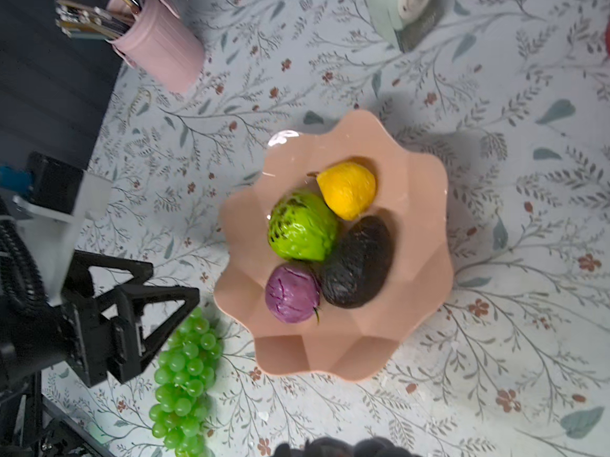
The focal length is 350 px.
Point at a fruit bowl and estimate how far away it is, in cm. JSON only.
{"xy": [348, 344], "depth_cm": 33.8}
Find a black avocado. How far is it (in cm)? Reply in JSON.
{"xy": [359, 261], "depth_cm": 32.1}
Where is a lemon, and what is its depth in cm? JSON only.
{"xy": [345, 180], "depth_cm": 33.8}
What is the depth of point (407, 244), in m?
0.342
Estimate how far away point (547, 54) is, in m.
0.337
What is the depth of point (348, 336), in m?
0.346
